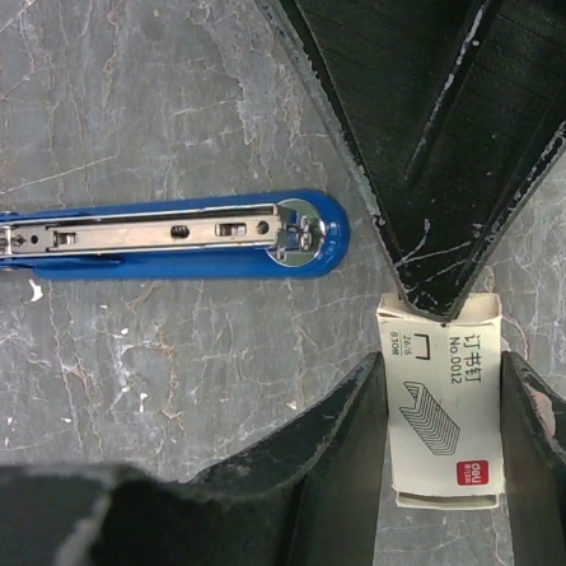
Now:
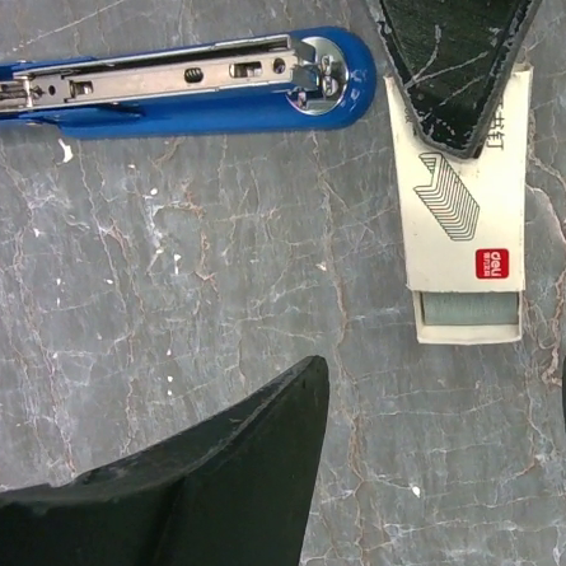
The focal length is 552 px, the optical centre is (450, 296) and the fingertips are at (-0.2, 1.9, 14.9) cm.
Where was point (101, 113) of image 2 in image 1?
[81, 261]
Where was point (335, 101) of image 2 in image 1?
[311, 254]
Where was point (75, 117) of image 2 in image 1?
[53, 263]
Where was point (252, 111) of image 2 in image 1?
[231, 261]
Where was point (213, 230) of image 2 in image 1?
[183, 370]
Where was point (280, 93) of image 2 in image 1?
[261, 249]
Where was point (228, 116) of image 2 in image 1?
[206, 264]
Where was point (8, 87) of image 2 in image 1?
out of view
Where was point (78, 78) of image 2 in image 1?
[62, 229]
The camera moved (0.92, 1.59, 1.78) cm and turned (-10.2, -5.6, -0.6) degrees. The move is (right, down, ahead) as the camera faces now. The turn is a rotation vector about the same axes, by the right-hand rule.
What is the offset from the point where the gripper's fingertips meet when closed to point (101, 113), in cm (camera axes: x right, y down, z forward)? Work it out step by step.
In image 1: (81, 261)
Lens distortion: small
Without the rotation = (81, 261) rotated by (10.2, 5.6, 0.6) degrees = (147, 162)
Disparity in y = 162 - 113 = 49 px
Pixels from centre = 162 - 296 = -134 px
Depth = (focal length · move down - pixels from centre · move ahead) / disparity = (552 · 1.59 - (-134) · 1.78) / 49 = (877.68 - (-238.52)) / 49 = 1116.2 / 49 = 22.8 cm
Right of the camera ≈ -14.6 cm
Down from the camera ≈ -7.7 cm
From the fingertips = (right, down, depth) - fingertips = (-14.6, -7.7, 22.8) - (-0.2, 1.9, 14.9) = (-14.4, -9.6, 7.9) cm
Between the fingers? no
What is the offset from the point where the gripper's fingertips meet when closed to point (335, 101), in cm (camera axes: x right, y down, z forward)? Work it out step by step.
In image 1: (311, 254)
Lens distortion: small
Without the rotation = (311, 254) rotated by (10.2, 5.6, 0.6) degrees = (365, 153)
Disparity in y = 153 - 101 = 52 px
Pixels from centre = 153 - 296 = -143 px
Depth = (focal length · move down - pixels from centre · move ahead) / disparity = (552 · 1.59 - (-143) · 1.78) / 52 = (877.68 - (-254.54)) / 52 = 1132.22 / 52 = 21.8 cm
Right of the camera = (x - centre x) · depth / focal length = (335 - 450) · 21.8 / 552 = -4.5 cm
Down from the camera = (y - centre y) · depth / focal length = (101 - 296) · 21.8 / 552 = -7.7 cm
From the fingertips = (right, down, depth) - fingertips = (-4.5, -7.7, 21.8) - (-0.2, 1.9, 14.9) = (-4.3, -9.6, 6.9) cm
Between the fingers? no
